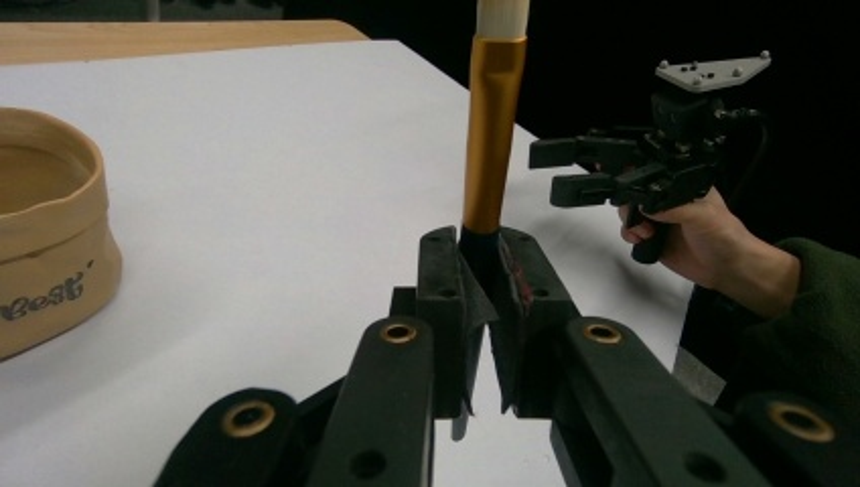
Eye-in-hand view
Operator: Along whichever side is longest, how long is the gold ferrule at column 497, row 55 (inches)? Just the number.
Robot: 1.5
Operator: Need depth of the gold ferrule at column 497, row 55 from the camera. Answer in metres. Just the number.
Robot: 0.075
